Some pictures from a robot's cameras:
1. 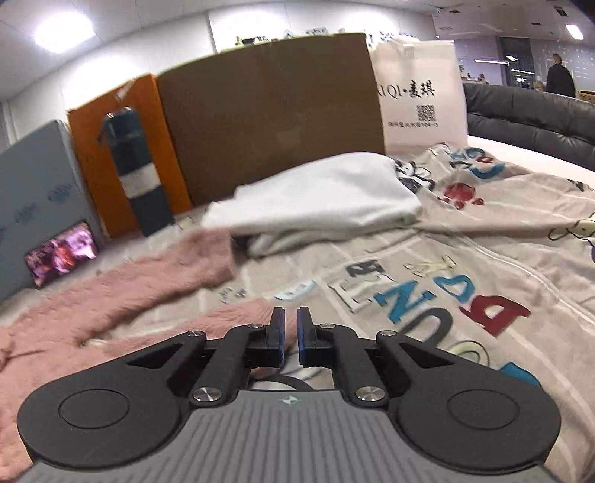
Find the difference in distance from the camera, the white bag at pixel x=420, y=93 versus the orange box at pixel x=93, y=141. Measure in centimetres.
It's 12.0 cm farther away.

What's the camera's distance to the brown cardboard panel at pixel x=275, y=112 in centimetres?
That's 48.2 cm.

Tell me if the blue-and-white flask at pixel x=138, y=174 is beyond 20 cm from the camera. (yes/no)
Yes

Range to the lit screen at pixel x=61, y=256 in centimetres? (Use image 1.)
Roughly 38.6 cm from the viewpoint.

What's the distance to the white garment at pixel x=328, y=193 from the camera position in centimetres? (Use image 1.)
Somewhere near 32.3 cm.

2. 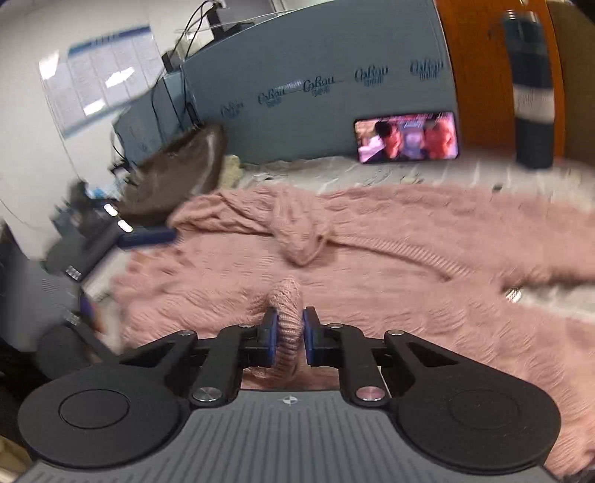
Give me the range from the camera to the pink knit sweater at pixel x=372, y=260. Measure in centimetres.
Depth: 21.8 cm.

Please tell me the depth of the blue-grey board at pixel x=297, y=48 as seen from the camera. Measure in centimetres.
Estimated at 35.5 cm.

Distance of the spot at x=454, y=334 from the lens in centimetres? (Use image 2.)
Looks like 13.3 cm.

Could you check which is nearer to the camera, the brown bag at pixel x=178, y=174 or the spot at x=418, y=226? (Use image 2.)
The spot at x=418, y=226 is the nearer one.

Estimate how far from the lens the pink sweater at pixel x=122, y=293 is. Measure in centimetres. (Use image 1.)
Somewhere near 24.7 cm.

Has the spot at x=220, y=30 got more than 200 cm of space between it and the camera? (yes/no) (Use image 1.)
Yes

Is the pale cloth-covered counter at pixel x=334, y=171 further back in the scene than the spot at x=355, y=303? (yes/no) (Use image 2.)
Yes

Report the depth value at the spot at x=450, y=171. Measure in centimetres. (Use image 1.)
That's 36.7 cm.

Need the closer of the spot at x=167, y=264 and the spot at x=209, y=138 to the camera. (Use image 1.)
The spot at x=167, y=264 is nearer.

